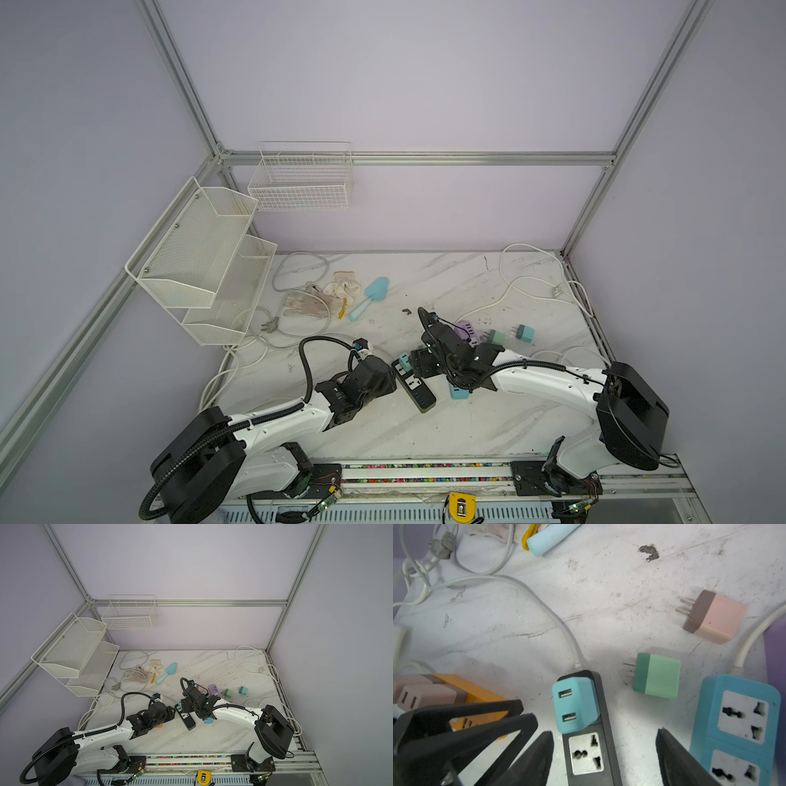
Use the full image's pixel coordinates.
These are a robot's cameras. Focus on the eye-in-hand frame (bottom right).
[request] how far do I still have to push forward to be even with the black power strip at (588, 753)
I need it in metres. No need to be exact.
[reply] about 0.03 m
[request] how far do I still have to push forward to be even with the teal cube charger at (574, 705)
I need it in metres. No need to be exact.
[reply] about 0.03 m
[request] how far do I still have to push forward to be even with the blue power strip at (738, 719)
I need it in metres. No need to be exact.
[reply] about 0.03 m
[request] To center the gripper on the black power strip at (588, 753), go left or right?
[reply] left
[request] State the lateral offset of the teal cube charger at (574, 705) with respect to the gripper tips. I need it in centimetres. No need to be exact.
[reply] 2 cm to the left
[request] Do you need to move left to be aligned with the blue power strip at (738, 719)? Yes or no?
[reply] no
